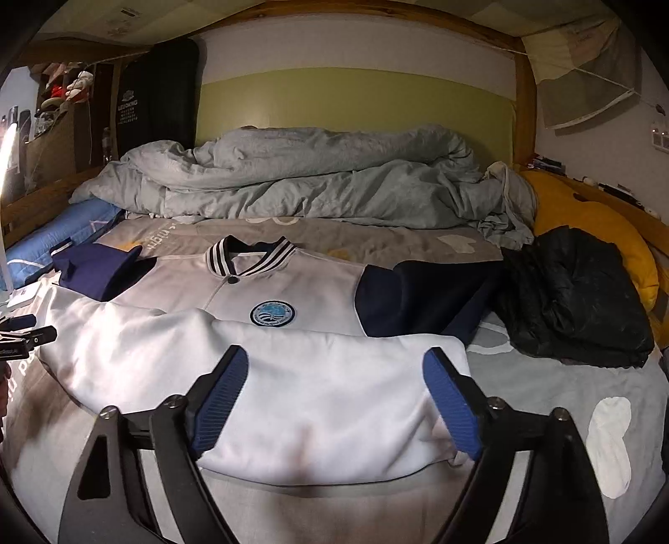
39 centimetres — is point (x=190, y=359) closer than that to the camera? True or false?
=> true
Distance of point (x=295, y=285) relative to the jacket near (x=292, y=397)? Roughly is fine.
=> 21 centimetres
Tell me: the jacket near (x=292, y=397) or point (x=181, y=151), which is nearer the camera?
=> the jacket near (x=292, y=397)
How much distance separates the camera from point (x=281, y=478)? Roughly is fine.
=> 15 centimetres
